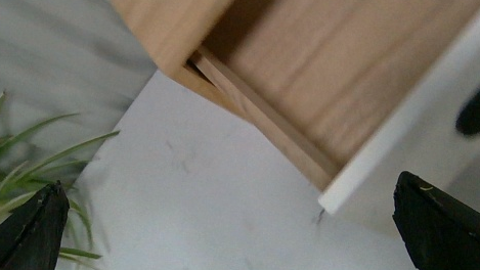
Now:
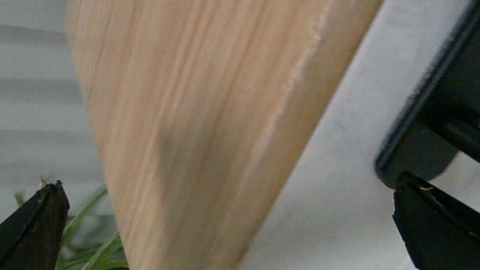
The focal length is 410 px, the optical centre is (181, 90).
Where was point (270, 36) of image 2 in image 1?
out of view
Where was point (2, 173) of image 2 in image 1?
out of view
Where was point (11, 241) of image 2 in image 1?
on the gripper
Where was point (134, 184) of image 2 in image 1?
[156, 20]
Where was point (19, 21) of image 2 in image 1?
out of view
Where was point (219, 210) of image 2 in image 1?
[218, 1]
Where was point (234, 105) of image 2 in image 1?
out of view
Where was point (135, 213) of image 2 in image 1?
[154, 32]
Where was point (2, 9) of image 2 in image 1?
out of view
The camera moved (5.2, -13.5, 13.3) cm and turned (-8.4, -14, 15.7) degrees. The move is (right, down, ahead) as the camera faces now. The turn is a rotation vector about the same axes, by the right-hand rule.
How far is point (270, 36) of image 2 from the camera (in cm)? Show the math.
Same point in image 1: out of view, so can't triangulate
Depth by eye ≈ 9.1 cm
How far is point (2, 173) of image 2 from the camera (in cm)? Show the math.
Same point in image 1: out of view, so can't triangulate
Depth by eye ≈ 44.4 cm
